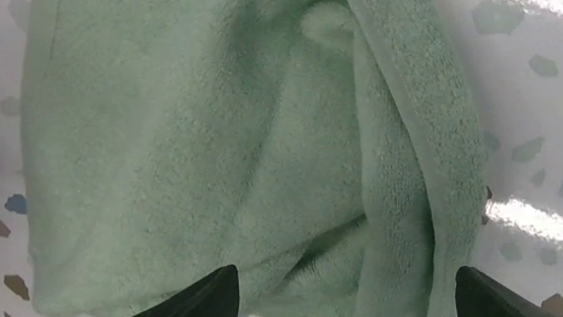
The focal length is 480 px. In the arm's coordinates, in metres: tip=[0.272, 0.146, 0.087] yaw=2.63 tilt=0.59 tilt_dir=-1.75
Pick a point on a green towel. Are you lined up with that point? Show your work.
Green towel: at (248, 101)
Spot straight below the gripper: (369, 234)
Error right in the image ≈ -0.052 m
Error up in the image ≈ 0.049 m
Image right, in the arm's axes = (cos(yaw), sin(yaw)) = (cos(2.63), sin(2.63)) = (-0.872, 0.490)
Image up, in the arm's axes = (-sin(yaw), cos(yaw)) = (-0.490, -0.872)
Move = error right · image right + error up · image up = -0.052 · (-0.872, 0.490) + 0.049 · (-0.490, -0.872) = (0.021, -0.068) m
Target = tip + move = (0.272, 0.146) + (0.021, -0.068) = (0.293, 0.078) m
Length of the move = √(0.021² + (-0.068)²) = 0.071 m
Lined up (within 0.02 m)? 0.071 ≥ 0.02, so no
